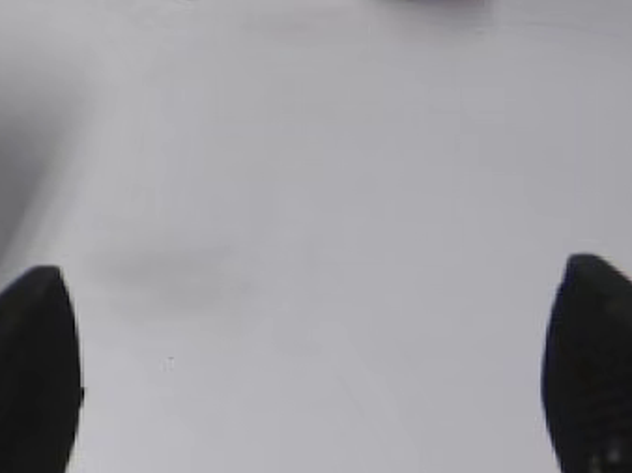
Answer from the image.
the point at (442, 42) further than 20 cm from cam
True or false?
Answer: true
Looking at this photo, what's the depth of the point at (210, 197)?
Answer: roughly 39.4 cm
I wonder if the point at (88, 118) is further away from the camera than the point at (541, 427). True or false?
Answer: true
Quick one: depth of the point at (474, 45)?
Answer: roughly 44.6 cm
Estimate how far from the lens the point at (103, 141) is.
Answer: roughly 40.9 cm
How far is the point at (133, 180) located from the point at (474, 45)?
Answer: roughly 17.9 cm
